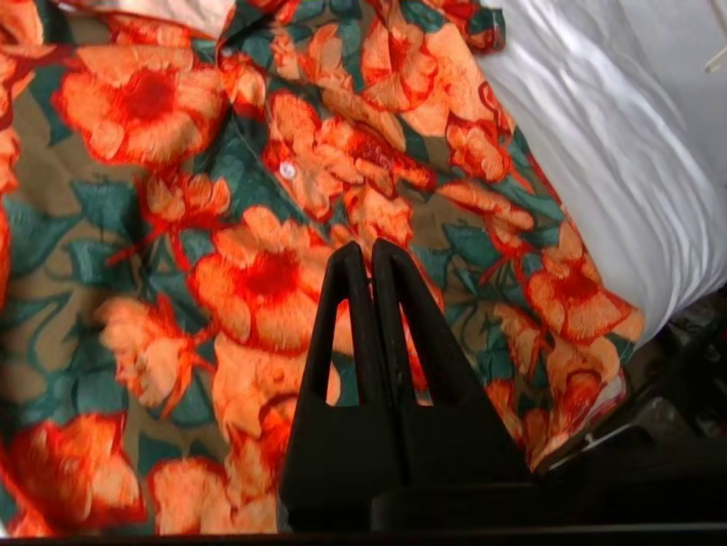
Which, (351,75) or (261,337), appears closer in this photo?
(261,337)

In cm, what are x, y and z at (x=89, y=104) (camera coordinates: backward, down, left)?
(-29.8, -10.6, 17.2)

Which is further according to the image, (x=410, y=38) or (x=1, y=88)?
(x=410, y=38)

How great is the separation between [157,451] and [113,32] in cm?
28.0

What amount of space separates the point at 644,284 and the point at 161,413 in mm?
480

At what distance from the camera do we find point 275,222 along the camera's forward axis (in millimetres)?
341

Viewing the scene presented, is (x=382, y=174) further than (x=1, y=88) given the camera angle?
Yes

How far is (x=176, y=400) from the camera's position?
0.274 m

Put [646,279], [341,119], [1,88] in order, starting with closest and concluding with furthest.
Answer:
[1,88]
[341,119]
[646,279]

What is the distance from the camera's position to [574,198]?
512mm

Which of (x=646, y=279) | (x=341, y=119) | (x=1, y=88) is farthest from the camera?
(x=646, y=279)

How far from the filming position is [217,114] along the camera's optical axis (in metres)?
0.335

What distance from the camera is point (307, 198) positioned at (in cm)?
36.0

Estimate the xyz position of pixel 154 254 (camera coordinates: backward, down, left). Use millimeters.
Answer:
(-296, -11, 129)

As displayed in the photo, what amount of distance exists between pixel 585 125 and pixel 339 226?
35.5 centimetres

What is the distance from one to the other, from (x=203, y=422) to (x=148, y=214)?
0.130 m

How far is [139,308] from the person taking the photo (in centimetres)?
27.9

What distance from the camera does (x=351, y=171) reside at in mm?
392

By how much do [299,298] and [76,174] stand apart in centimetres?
15.8

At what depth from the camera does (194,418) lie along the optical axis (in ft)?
0.904

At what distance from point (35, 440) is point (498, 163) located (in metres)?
0.409

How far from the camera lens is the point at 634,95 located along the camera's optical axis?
62.5 centimetres

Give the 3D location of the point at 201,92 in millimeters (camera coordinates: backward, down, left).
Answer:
(-330, -123, 111)
